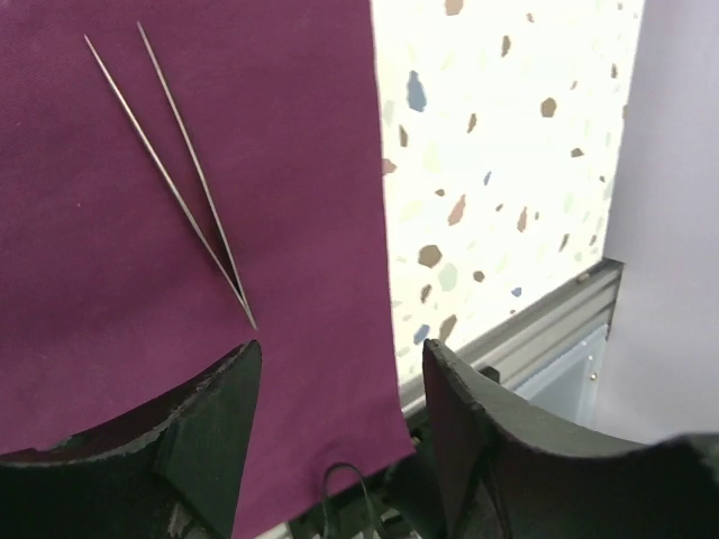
Q1. I'd like to know the distance between the tweezers located at (176, 189) and pixel (82, 416). Give it in millimetres. Leave out the unit.
A1. 104

